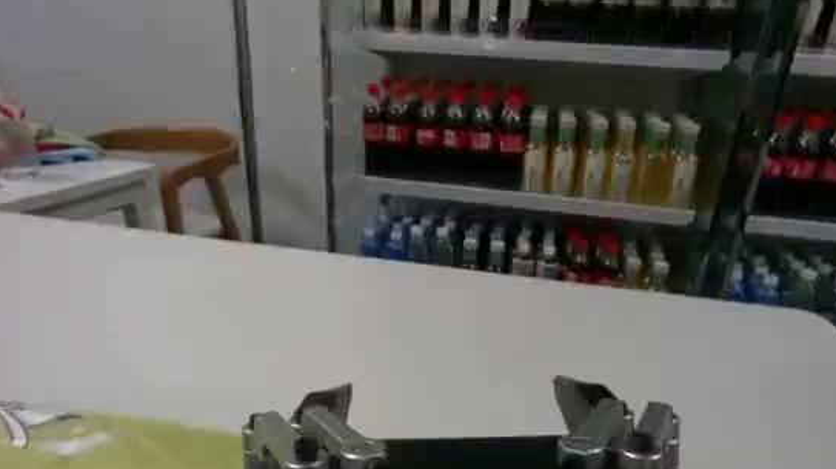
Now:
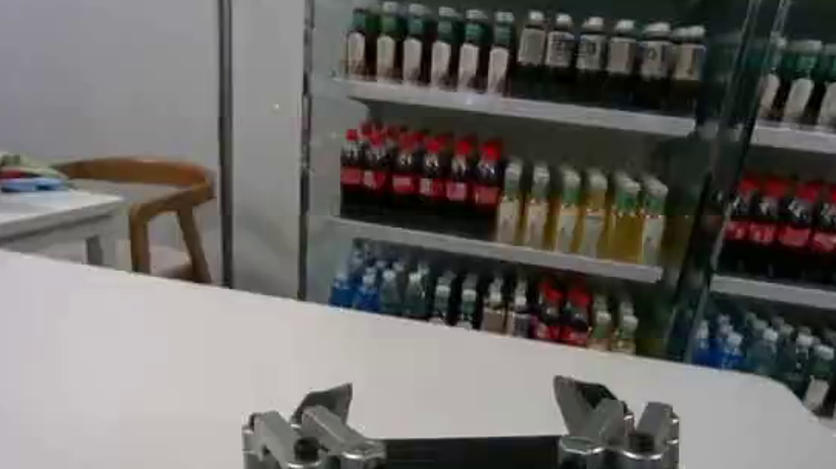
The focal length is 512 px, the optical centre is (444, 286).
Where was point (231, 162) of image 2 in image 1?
[253, 127]
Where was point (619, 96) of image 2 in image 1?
[648, 31]
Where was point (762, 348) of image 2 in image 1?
[800, 288]
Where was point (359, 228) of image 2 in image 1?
[385, 184]
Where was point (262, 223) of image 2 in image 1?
[287, 186]
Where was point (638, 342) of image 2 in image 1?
[670, 286]
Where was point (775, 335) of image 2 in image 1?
[813, 275]
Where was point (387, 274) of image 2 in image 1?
[414, 229]
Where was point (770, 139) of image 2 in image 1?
[811, 67]
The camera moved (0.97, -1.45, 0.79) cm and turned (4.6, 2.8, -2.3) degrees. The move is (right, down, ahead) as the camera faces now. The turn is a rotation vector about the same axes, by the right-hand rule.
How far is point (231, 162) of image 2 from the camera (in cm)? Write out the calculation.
In image 1: (253, 127)
Lens distortion: small
Corrected for the turn = (253, 127) rotated by (-4.6, -2.8, 2.3) degrees = (234, 161)
Parallax in x = 234 - 231 = 3 px, too small to triangulate
Depth by eye ≈ 201.4 cm
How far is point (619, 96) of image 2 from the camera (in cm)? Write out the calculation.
In image 1: (648, 31)
Lens distortion: small
Corrected for the turn = (648, 31) rotated by (-4.6, -2.8, 2.3) degrees = (622, 92)
Parallax in y = 92 - 96 = -4 px, too small to triangulate
Depth by eye ≈ 123.6 cm
